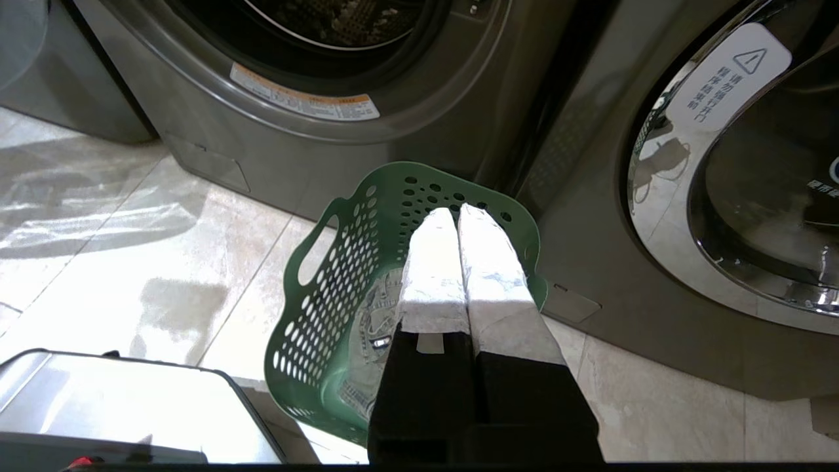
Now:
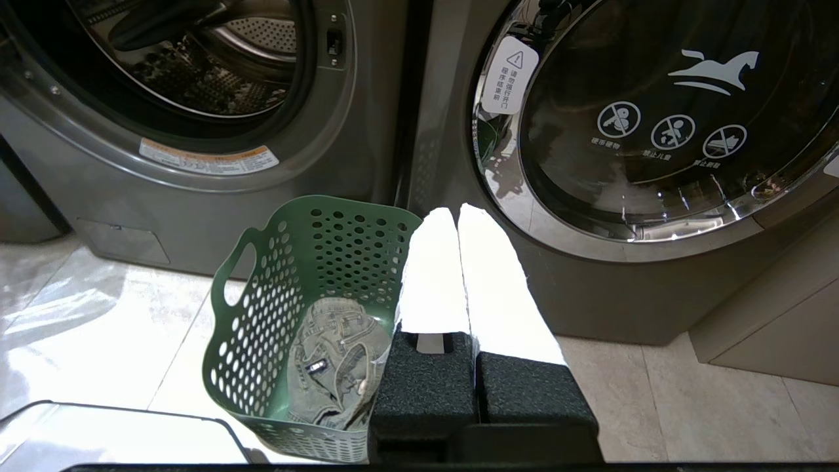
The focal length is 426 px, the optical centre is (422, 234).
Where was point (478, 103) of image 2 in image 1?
[662, 104]
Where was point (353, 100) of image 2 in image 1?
[487, 65]
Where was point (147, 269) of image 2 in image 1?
[227, 192]
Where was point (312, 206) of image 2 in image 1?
[408, 173]
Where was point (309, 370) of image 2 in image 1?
[373, 344]
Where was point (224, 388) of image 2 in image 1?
[285, 365]
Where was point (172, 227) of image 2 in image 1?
[256, 159]
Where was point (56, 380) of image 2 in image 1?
[136, 290]
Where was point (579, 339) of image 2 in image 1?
[670, 369]
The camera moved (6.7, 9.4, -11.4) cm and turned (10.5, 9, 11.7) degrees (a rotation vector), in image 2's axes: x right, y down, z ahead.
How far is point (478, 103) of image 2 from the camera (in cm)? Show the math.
Match in image 1: (662, 104)
Lens distortion: small
With the camera's turn undone = (662, 104) rotated by (-10.5, -9, -11.7) degrees = (553, 157)
Shift in x = 553 − 478 = 75 px
Pixels from centre = 553 − 422 = 131 px
Depth = (focal length × move right − pixels from centre × move ahead) / shift = (426 × 6.7 − 131 × (-11.4)) / 75 = (2854.2 − (-1493.4)) / 75 = 4347.6 / 75 = 58.0 cm
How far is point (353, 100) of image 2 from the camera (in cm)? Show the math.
Match in image 1: (487, 65)
Lens distortion: small
With the camera's turn undone = (487, 65) rotated by (-10.5, -9, -11.7) degrees = (392, 148)
Shift in y = 148 − 100 = 48 px
Pixels from centre = 148 − 234 = -86 px
Depth = (focal length × move down − pixels from centre × move ahead) / shift = (426 × 9.4 − (-86) × (-11.4)) / 48 = (4004.4 − 980.4) / 48 = 3024 / 48 = 63.0 cm
